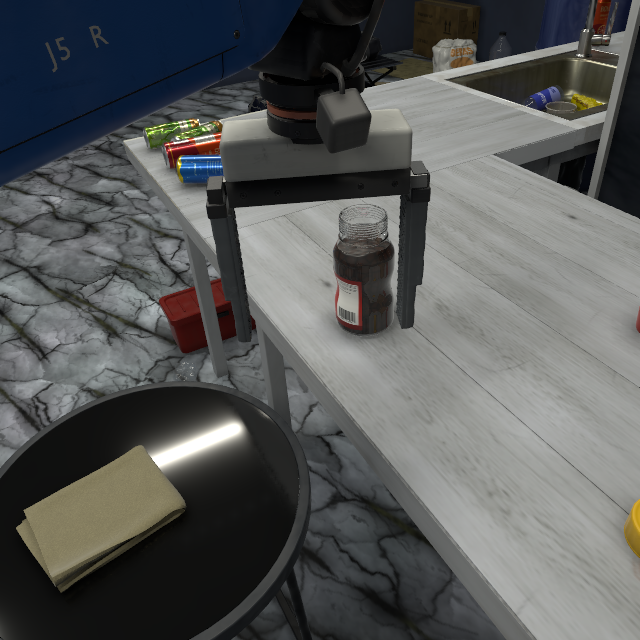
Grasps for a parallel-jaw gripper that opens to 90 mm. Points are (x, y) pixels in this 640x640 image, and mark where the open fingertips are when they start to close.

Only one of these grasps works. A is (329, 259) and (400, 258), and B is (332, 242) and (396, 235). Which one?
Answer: B

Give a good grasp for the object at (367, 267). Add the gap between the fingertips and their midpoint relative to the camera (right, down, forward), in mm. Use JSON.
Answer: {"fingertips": [[330, 240], [397, 238]], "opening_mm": 83, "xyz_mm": [55, -100, 733]}

